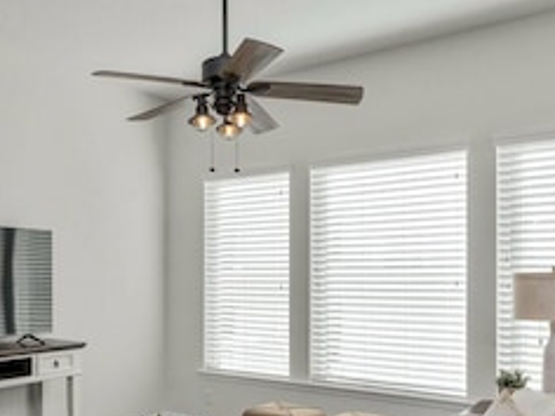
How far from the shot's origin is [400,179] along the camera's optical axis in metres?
4.68

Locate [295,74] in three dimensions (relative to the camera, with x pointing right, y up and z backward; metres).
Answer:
(0.11, 1.02, -5.25)

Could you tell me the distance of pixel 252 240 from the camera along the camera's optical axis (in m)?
5.34

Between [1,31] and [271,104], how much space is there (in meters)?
2.09

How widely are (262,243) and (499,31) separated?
2.25 metres

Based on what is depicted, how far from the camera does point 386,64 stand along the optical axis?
4.84 m

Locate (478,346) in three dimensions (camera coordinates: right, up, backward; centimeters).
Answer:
(128, -93, -421)

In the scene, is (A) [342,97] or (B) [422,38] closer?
(A) [342,97]

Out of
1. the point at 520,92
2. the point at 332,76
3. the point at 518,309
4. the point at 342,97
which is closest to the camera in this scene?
the point at 342,97

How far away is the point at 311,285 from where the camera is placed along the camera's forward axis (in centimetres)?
499

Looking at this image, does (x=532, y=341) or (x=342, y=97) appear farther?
(x=532, y=341)

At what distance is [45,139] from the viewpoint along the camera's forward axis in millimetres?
4783

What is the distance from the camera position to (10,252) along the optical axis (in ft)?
13.8

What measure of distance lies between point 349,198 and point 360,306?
32.0 inches

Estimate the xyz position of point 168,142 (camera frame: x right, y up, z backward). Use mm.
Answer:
(-1039, 576, -5941)

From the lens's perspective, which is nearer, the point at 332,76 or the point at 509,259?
the point at 509,259

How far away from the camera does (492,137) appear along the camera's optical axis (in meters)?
4.34

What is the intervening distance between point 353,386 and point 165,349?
192cm

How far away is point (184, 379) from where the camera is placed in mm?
5548

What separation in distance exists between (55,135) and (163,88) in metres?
1.11

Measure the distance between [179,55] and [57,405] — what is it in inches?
110

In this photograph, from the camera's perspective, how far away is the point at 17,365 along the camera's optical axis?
152 inches

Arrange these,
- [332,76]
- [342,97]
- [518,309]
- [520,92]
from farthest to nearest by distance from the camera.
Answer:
[332,76] > [520,92] > [518,309] > [342,97]
